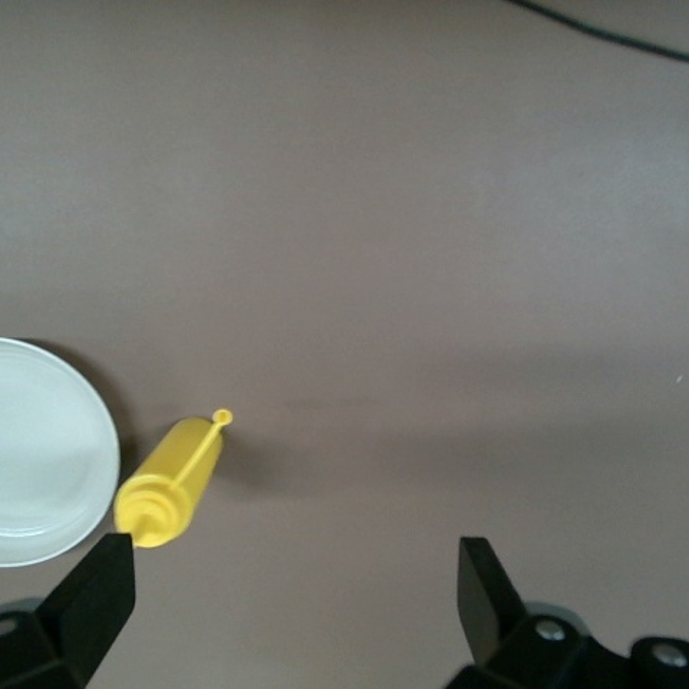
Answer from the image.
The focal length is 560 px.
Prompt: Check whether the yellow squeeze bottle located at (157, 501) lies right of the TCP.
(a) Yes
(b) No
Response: b

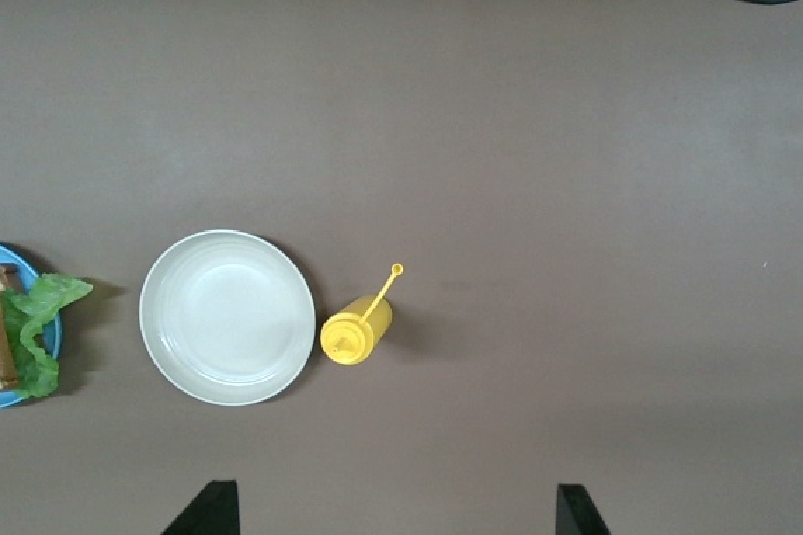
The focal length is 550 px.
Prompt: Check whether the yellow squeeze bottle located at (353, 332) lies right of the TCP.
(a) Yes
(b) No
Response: b

